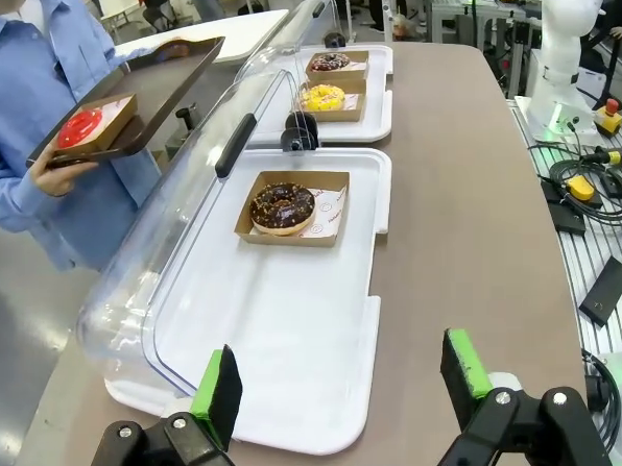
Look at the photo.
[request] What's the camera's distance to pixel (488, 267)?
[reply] 44.7 cm, roughly.
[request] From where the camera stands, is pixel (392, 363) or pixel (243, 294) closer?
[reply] It looks like pixel (392, 363) is nearer.
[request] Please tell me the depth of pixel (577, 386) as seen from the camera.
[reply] It's 32.0 cm away.
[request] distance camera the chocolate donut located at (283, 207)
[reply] The depth is 51.1 cm.
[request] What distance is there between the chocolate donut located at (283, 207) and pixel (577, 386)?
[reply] Estimated: 43.4 cm.
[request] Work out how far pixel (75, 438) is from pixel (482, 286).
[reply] Estimated: 53.5 cm.
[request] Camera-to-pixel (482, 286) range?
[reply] About 43.0 cm.
